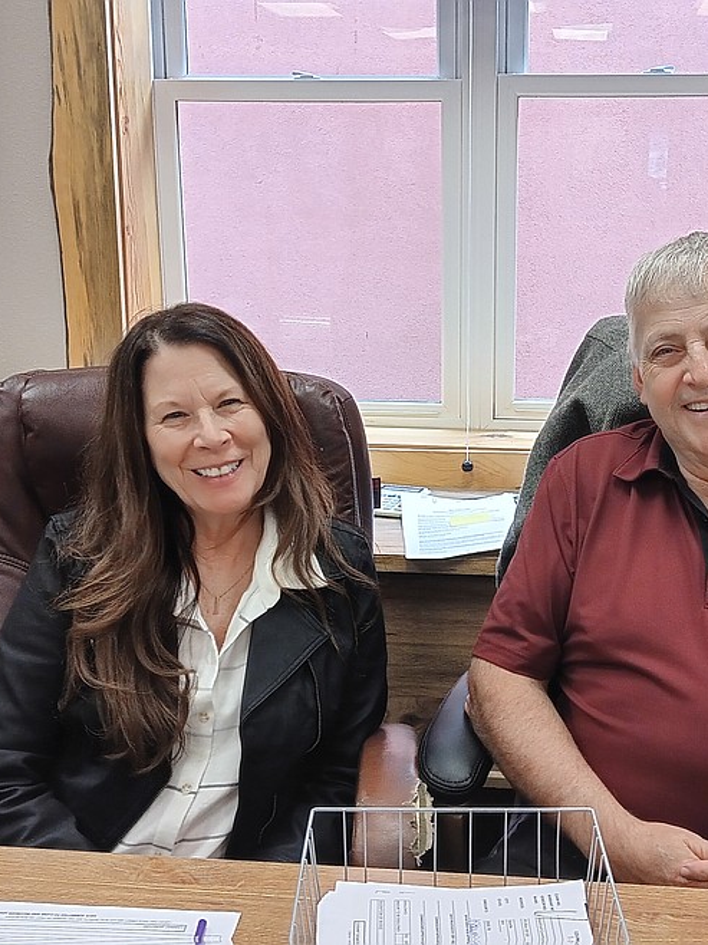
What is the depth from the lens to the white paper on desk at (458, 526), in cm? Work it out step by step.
Opposite edges: (401, 523), (513, 520)
True size parallel to the image plane ≈ 20.7 cm
Apparent size = √((513 - 401)² + (523 - 520)²) = 112 px
Focal length ≈ 1230 px
Depth = focal length × true size / apparent size = 1230 × 20.7 / 112 = 227.3 cm
